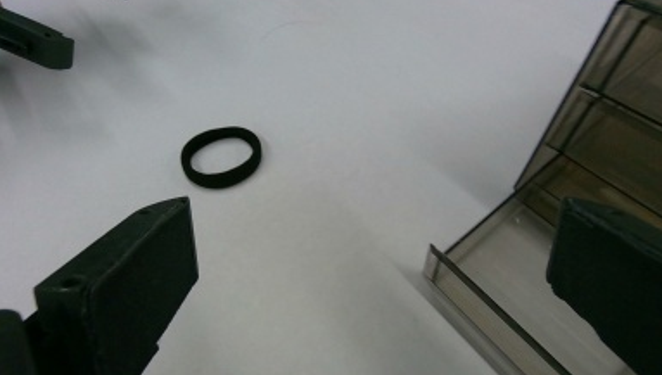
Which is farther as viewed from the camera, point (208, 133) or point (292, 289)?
point (208, 133)

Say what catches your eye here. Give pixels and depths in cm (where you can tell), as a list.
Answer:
- ring (220, 156)
- box (614, 133): 14.0 cm

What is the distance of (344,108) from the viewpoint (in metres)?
0.25

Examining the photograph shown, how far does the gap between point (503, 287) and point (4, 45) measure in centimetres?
29.3

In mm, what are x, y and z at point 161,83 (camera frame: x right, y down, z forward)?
(-124, -76, 275)

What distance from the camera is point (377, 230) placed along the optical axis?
0.624 ft

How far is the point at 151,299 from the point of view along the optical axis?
0.07 m

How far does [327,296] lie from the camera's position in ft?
0.56

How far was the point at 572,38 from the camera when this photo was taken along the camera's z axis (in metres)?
0.27

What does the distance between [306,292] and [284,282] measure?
0.01m

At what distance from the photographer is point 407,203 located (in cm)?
19.9

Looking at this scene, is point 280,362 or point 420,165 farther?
point 420,165

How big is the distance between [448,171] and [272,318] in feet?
0.40

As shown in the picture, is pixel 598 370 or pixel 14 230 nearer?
pixel 598 370

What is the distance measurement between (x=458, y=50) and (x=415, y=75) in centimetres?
4.3

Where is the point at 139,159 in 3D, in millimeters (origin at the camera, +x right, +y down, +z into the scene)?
(-118, -17, 231)

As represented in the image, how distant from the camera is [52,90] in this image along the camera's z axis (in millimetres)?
279

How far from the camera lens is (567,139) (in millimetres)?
156
